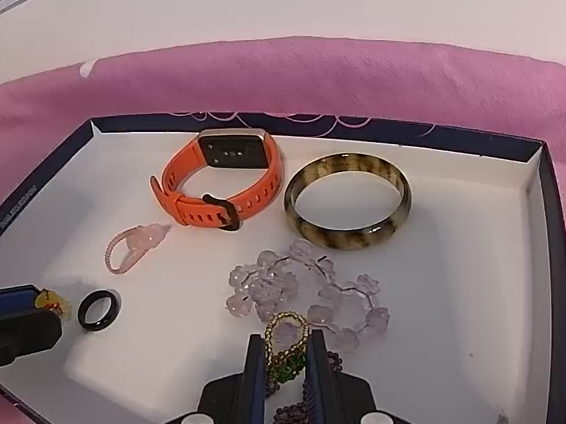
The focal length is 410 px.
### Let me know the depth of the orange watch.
Roughly 22.8cm from the viewpoint.

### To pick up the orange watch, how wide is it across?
Approximately 6.7cm.

